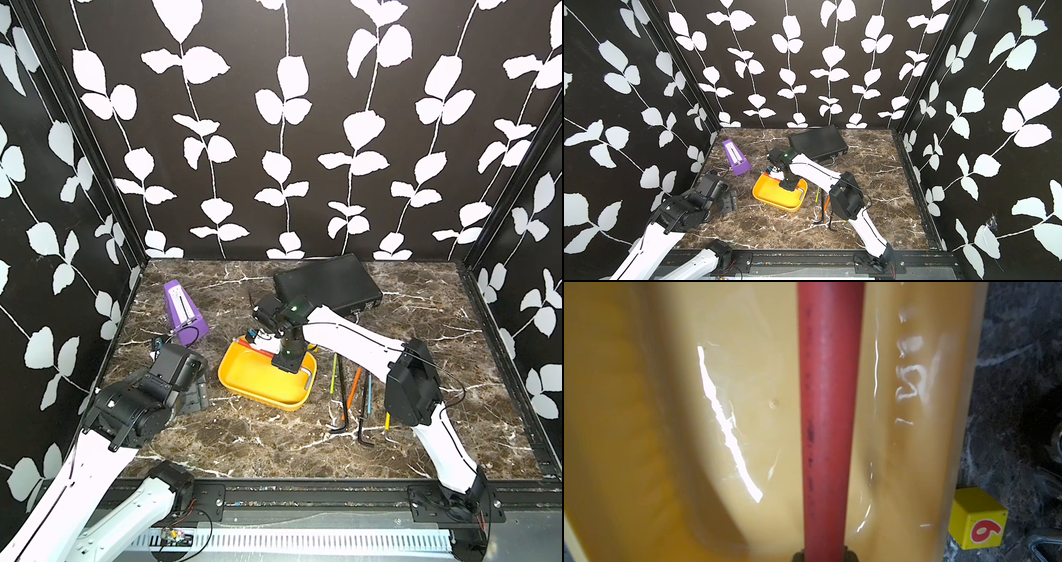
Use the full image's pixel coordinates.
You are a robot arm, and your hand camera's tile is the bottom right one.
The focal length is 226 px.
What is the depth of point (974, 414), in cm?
15.4
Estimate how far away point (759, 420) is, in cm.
14.1
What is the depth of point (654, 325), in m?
0.118
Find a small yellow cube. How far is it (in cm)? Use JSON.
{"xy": [976, 517], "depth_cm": 14.9}
